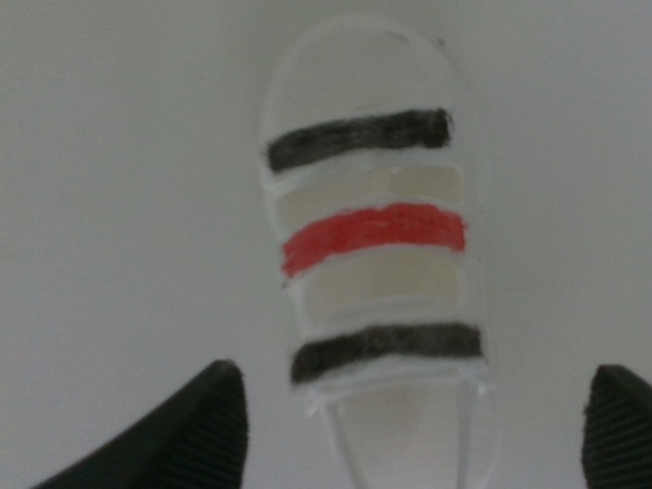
Wrist camera up/down from the tool axis toward the shoe = Up
the shoe offset left or right of the fingertips = Left: 0.7 centimetres
fingers to the shoe forward along the gripper's axis = 4.6 centimetres
